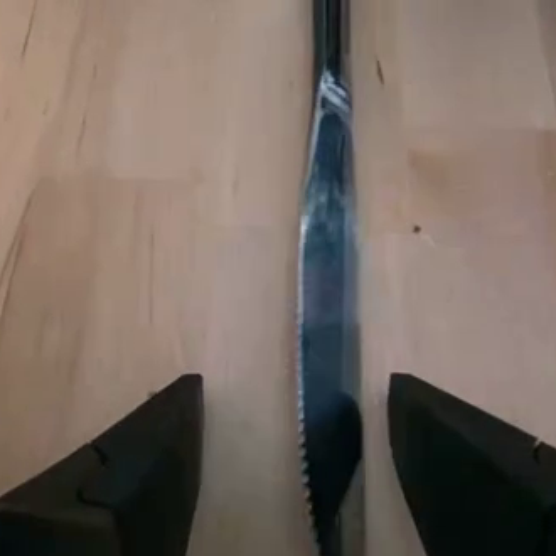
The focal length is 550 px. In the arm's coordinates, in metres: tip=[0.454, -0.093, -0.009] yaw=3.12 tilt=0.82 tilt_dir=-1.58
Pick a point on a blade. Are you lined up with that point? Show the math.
Blade: pixel (329, 327)
Going straight down, the gripper lands at: (299, 403)
Gap right in the image ~ 0.006 m
Gap up in the image ~ 0.011 m
Image right, in the arm's axes = (cos(yaw), sin(yaw)) = (cos(3.12), sin(3.12)) = (-1.000, 0.022)
Image up, in the arm's axes = (-sin(yaw), cos(yaw)) = (-0.022, -1.000)
Move = gap right * image right + gap up * image up = 0.006 * (-1.000, 0.022) + 0.011 * (-0.022, -1.000) = (-0.006, -0.011) m
New position = tip + move = (0.454, -0.093) + (-0.006, -0.011) = (0.448, -0.104) m
Distance to move = sqrt((-0.006)**2 + (-0.011)**2) = 0.013 m
Lined up (within 0.02 m)? 0.013 < 0.02, so yes
